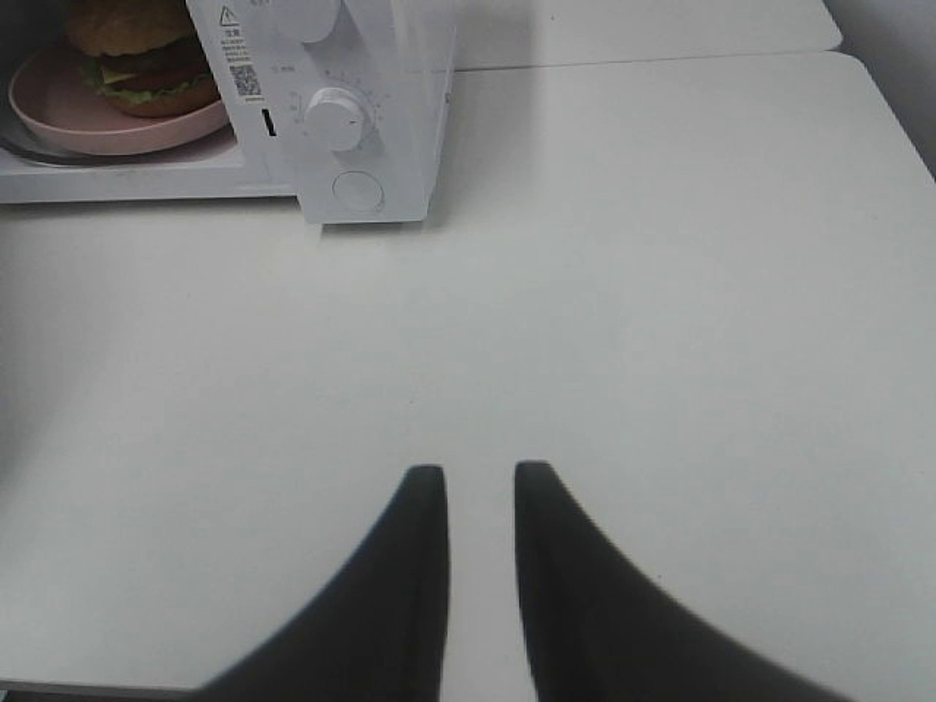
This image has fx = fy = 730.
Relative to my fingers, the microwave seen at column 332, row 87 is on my left.
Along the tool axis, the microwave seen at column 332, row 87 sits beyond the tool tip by 0.379m.
